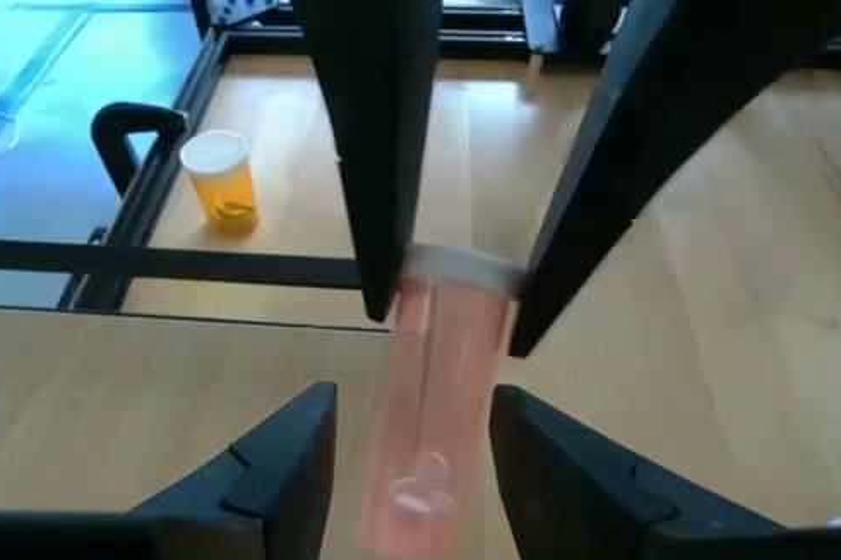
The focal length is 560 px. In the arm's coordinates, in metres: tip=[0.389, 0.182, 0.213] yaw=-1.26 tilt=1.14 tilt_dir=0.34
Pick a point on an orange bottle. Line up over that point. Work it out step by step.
Orange bottle: at (221, 180)
Where the gripper would land: (417, 424)
Error right in the image ≈ -0.113 m
Error up in the image ≈ 0.259 m
Image right, in the arm's axes = (cos(yaw), sin(yaw)) = (cos(-1.26), sin(-1.26)) = (0.306, -0.952)
Image up, in the arm's axes = (-sin(yaw), cos(yaw)) = (0.952, 0.306)
Move = error right * image right + error up * image up = -0.113 * (0.306, -0.952) + 0.259 * (0.952, 0.306) = (0.212, 0.187) m
Target = tip + move = (0.389, 0.182) + (0.212, 0.187) = (0.601, 0.369) m
Distance to move = sqrt(0.212^2 + 0.187^2) = 0.283 m
Already lined up (within 0.02 m)? 0.283 >= 0.02, so no
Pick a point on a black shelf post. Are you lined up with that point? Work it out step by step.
Black shelf post: at (144, 189)
Where the gripper would land: (417, 424)
Error right in the image ≈ -0.188 m
Error up in the image ≈ 0.301 m
Image right, in the arm's axes = (cos(yaw), sin(yaw)) = (cos(-1.26), sin(-1.26)) = (0.306, -0.952)
Image up, in the arm's axes = (-sin(yaw), cos(yaw)) = (0.952, 0.306)
Move = error right * image right + error up * image up = -0.188 * (0.306, -0.952) + 0.301 * (0.952, 0.306) = (0.229, 0.271) m
Target = tip + move = (0.389, 0.182) + (0.229, 0.271) = (0.618, 0.453) m
Distance to move = sqrt(0.229^2 + 0.271^2) = 0.355 m
Lined up (within 0.02 m)? 0.355 >= 0.02, so no
